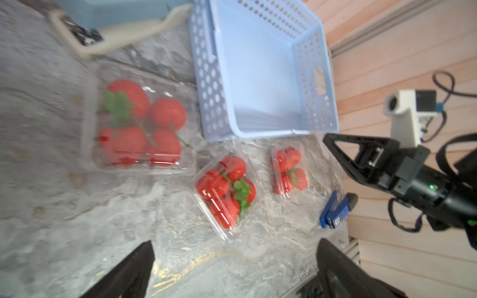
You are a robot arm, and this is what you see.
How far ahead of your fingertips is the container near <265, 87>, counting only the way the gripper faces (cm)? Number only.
31.7
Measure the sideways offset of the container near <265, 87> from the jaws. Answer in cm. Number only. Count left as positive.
-6.8
